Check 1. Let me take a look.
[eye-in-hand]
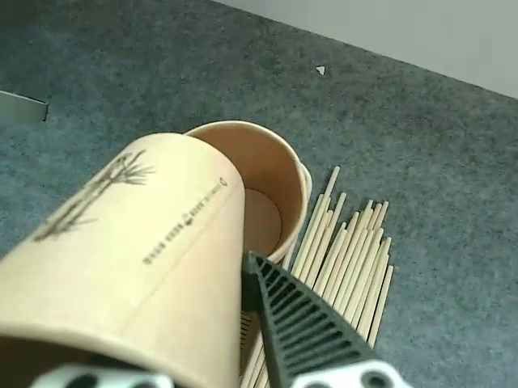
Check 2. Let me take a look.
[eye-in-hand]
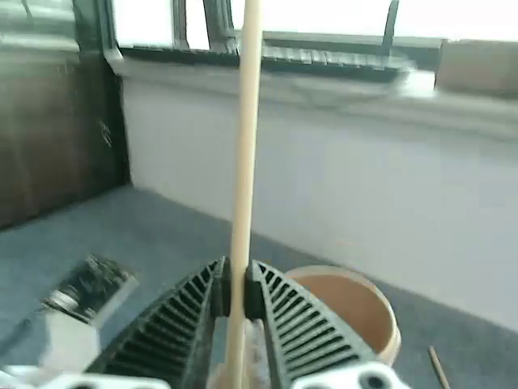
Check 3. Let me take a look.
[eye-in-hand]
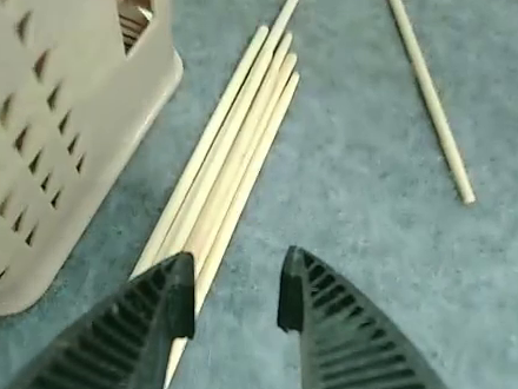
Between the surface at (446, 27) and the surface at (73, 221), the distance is 21cm.
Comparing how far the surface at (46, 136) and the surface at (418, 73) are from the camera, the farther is the surface at (418, 73).
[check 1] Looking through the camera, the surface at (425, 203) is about 37cm away.
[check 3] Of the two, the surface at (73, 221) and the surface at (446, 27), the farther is the surface at (446, 27).
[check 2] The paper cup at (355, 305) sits 24cm from the camera.
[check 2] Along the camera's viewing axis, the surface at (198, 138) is 64cm out.
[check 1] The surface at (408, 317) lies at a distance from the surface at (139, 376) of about 31cm.
